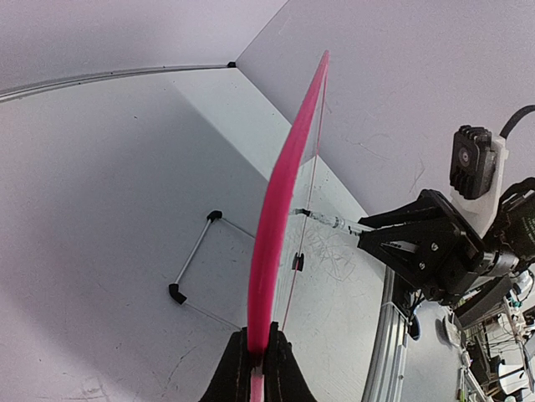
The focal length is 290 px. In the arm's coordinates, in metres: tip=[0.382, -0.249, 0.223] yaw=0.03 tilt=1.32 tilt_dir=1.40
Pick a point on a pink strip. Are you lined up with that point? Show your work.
Pink strip: at (276, 209)
Where the gripper would land if lowered straight down: (124, 381)
Offset right in the image ≈ -0.030 m, after correcting for the viewing angle (in raw pixels, the point is right of the landing spot)
Offset up in the image ≈ 0.014 m
Image right, in the arm's axes = (cos(yaw), sin(yaw)) = (cos(0.03), sin(0.03)) = (1.000, 0.030)
Image up, in the arm's axes = (-sin(yaw), cos(yaw)) = (-0.030, 1.000)
Move = offset right · image right + offset up · image up = -0.030 · (1.000, 0.030) + 0.014 · (-0.030, 1.000) = (-0.030, 0.013) m
New position = tip + move = (0.382, -0.249) + (-0.030, 0.013) = (0.352, -0.236) m
Distance to move = √((-0.030)² + 0.013²) = 0.033 m
Lined up (within 0.02 m)? 0.033 ≥ 0.02, so no
